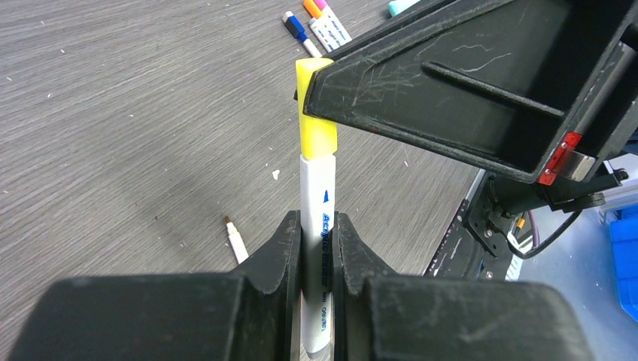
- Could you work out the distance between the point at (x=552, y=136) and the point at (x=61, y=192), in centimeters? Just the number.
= 27.8
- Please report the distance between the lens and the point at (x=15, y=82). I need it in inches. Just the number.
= 9.1
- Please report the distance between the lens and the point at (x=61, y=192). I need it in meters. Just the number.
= 0.220
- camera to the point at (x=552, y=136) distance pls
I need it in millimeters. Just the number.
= 102
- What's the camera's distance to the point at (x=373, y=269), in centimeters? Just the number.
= 8.3
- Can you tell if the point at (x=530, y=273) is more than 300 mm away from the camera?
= yes
